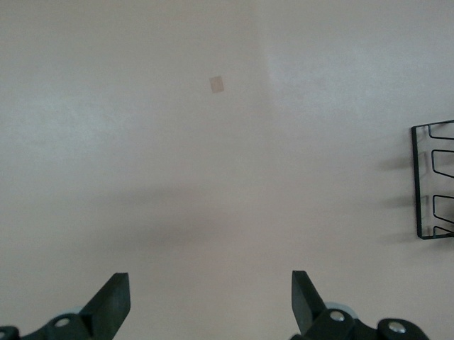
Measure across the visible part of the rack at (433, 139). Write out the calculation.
Real size ≈ 22.9 cm
Opposite edges: (432, 123), (432, 239)
Size in pixels = 239 - 123 = 116 px
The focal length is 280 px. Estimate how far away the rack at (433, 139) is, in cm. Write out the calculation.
Depth = focal length × real size / size in pixels = 280 × 22.9 / 116 = 55.3 cm
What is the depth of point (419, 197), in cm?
53.7
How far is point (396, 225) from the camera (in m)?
0.55
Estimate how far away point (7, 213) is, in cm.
59.3
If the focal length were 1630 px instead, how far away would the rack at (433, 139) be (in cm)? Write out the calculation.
Depth = focal length × real size / size in pixels = 1630 × 22.9 / 116 = 321.8 cm
